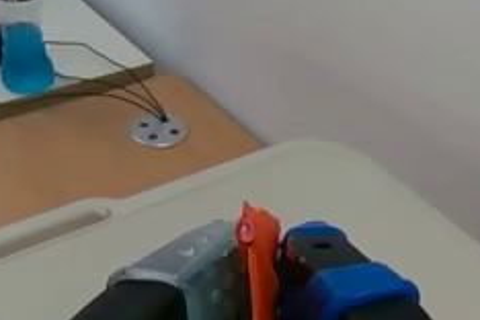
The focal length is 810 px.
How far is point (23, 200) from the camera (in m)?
0.930
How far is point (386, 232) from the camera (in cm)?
63.4
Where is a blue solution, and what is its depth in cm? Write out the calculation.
Pixel: (25, 64)
Opposite edges: (27, 23), (27, 93)
Apparent size = 93 - 23 = 70 px
True size: about 9.2 cm
Depth = focal length * true size / apparent size = 810 * 9.2 / 70 = 106.5 cm
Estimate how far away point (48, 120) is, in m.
1.053
